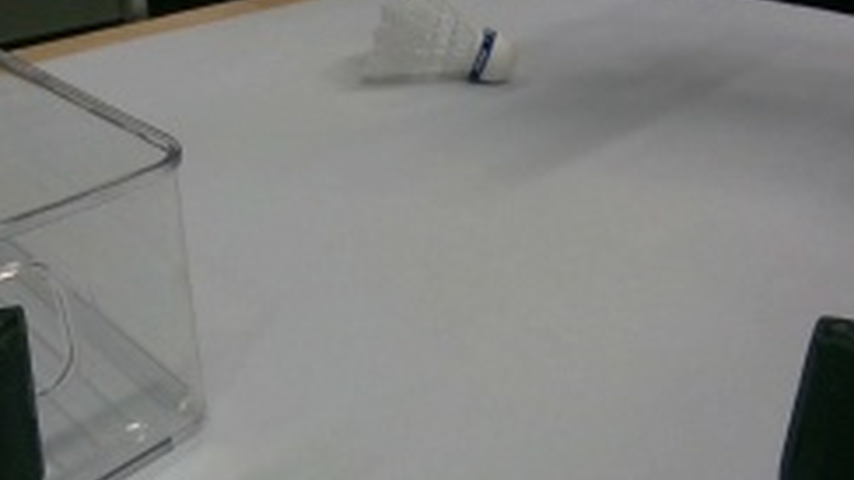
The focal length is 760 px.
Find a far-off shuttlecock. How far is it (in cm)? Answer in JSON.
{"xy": [432, 36], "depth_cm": 39.7}
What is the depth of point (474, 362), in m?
0.229
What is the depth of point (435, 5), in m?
0.396
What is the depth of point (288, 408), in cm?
21.3
